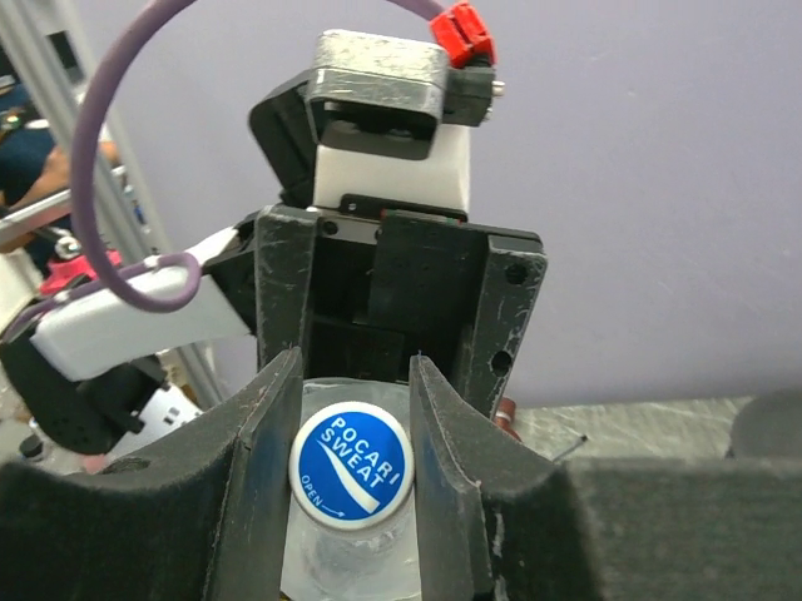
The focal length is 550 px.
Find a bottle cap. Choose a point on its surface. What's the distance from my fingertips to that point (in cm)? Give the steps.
Where the fingertips would meet: at (355, 366), depth ≈ 14.9 cm
Bottle cap: at (350, 456), depth ≈ 12.7 cm
Ahead = object depth - fingertip depth = 12.7 - 14.9 = -2.2 cm
Right of the fingertips ≈ -0.1 cm
Down from the fingertips ≈ 1.8 cm
Distance = sqrt(ahead^2 + right^2 + down^2) = sqrt((-2.2)^2 + (-0.1)^2 + 1.8^2) = 2.8 cm
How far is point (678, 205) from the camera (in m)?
0.609
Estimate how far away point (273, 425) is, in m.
0.109
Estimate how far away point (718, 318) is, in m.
0.680
